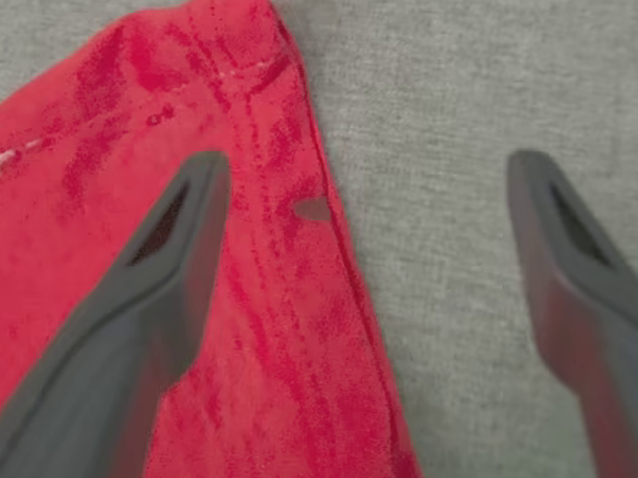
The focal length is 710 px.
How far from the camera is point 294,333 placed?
0.145 m

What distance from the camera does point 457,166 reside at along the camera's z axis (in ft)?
0.483

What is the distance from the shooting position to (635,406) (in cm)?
7.0

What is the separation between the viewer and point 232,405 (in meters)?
0.146

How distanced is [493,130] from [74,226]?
9.4 centimetres

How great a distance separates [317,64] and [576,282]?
0.311 ft

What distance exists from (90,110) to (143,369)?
3.91 inches

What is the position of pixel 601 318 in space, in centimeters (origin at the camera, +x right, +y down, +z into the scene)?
(3.1, 0.9, 7.8)

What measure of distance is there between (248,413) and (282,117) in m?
0.062

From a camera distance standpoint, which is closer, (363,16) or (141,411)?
(141,411)

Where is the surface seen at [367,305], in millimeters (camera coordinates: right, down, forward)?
(10, 13, 143)

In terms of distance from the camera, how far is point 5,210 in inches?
6.47

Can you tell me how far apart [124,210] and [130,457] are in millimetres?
90

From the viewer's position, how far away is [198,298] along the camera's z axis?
9.1 cm

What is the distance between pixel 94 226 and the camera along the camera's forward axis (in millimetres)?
159

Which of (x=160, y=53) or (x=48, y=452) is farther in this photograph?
(x=160, y=53)

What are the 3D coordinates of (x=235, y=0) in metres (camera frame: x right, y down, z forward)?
(-0.019, -0.053, 0.153)

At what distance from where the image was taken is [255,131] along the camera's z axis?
0.509 ft

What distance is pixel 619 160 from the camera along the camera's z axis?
14.1 cm

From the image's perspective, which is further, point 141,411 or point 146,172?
point 146,172

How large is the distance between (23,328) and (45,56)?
2.66 inches
